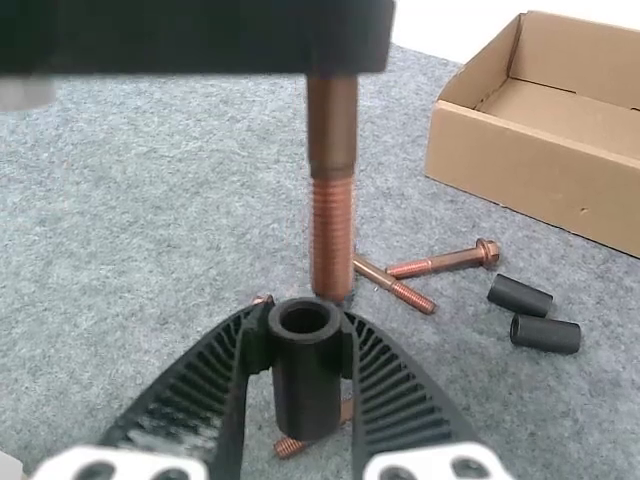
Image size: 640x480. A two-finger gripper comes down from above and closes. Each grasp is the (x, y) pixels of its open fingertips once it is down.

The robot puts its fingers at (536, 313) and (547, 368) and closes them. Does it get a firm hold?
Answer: No

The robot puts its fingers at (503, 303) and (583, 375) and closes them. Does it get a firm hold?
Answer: No

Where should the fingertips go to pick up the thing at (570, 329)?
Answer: [[491, 328], [593, 350]]

